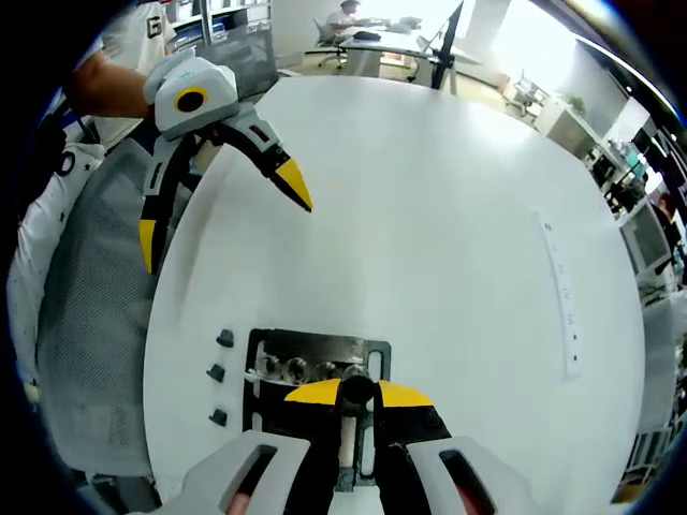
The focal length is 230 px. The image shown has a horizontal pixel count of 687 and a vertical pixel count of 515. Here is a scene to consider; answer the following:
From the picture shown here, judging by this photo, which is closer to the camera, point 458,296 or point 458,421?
point 458,421

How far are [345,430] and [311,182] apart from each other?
11.42 inches

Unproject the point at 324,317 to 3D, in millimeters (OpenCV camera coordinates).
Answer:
(-29, 45, 222)

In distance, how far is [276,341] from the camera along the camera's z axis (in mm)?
166

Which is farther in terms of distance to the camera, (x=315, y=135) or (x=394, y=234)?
(x=315, y=135)

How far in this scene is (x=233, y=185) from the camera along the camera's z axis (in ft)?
0.926

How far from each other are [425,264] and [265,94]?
1.804 ft

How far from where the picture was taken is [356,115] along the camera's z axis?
370 millimetres

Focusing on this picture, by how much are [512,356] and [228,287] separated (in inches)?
13.52

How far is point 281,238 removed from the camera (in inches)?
9.95

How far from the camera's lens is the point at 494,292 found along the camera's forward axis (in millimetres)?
245

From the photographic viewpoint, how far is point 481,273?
254 millimetres

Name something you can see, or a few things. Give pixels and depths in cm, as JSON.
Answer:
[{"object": "small dark plug", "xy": [356, 390], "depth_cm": 11.5}]

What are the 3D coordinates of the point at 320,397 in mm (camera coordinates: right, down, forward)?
(-14, 52, 84)

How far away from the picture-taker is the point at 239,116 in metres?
0.154

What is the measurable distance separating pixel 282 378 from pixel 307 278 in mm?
111

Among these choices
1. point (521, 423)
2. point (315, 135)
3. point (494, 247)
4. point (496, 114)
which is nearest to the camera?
point (521, 423)

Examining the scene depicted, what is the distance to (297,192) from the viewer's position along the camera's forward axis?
185mm
